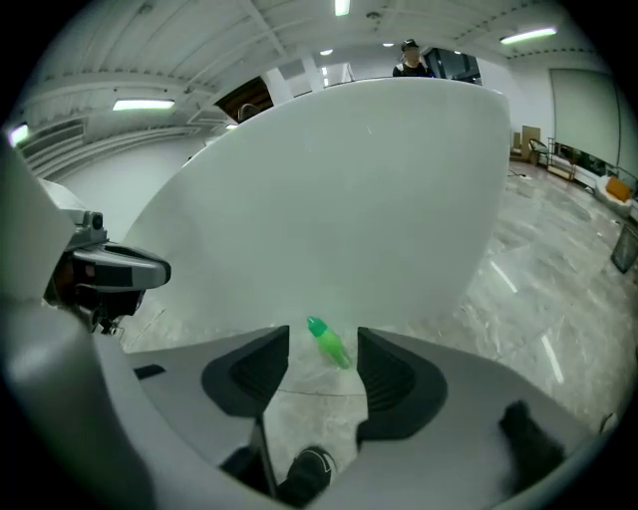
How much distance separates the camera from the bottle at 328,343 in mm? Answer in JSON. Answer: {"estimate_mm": 293}
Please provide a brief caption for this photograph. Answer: Gripper view in a bright indoor space
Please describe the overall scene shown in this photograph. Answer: A fisheye view shows two dark gripper jaws on either side of a green bottle, with a large white surface rising behind it. A person wearing dark headwear is visible beyond the top edge of that surface. The surroundings are a bright indoor space with a white ceiling, strip lights and a glossy floor.
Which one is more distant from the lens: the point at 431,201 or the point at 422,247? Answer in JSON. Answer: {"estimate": "point at 422,247"}
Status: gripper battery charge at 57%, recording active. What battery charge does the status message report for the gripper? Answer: The status message reports a gripper battery charge of 57%.
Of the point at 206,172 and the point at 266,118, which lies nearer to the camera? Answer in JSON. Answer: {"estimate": "point at 266,118"}
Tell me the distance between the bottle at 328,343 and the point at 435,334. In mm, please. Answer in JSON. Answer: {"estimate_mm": 356}
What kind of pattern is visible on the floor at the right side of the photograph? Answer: The floor has a grey and white, marble-like veined pattern.
